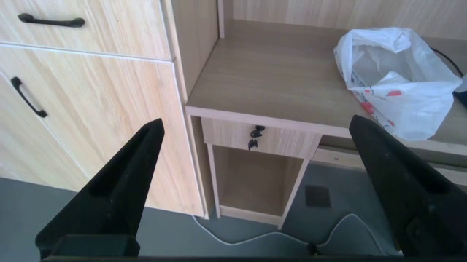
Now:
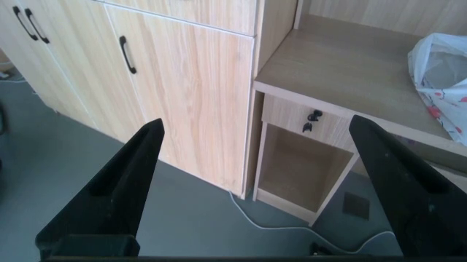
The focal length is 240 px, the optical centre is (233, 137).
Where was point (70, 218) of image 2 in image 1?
on the gripper
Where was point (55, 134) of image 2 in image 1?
out of view
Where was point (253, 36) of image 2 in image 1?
[171, 60]
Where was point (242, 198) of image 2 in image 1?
[206, 218]
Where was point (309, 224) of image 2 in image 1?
[278, 227]
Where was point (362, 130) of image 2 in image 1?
on the gripper
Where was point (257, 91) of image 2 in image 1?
[192, 116]
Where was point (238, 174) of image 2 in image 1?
[195, 197]
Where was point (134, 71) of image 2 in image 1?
[44, 114]
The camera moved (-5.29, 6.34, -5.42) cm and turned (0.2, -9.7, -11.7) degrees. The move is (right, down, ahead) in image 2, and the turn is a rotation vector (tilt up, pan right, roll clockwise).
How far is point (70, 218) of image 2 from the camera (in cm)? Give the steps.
Same point in image 1: it moves with the camera, so can't triangulate
Estimated depth ≈ 7.3 cm
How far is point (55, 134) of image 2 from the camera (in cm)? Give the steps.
Same point in image 1: out of view, so can't triangulate
Estimated depth ≈ 141.8 cm
